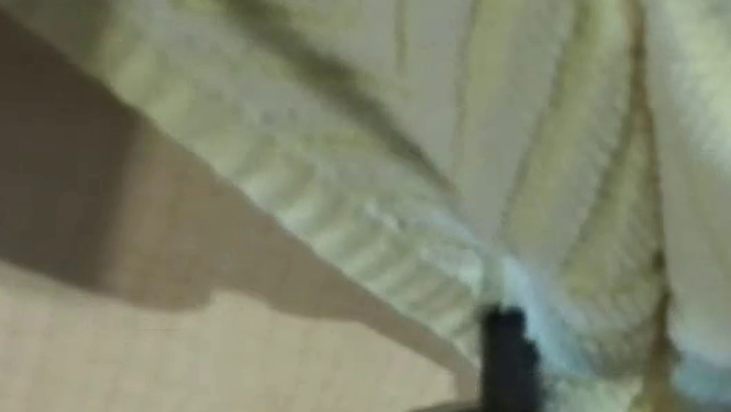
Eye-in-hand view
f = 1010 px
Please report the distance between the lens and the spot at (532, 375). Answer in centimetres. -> It's roughly 14.0 centimeters from the lens.
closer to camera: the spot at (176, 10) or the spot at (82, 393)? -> Going with the spot at (176, 10).
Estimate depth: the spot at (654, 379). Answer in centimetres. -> 13.9 centimeters or so.
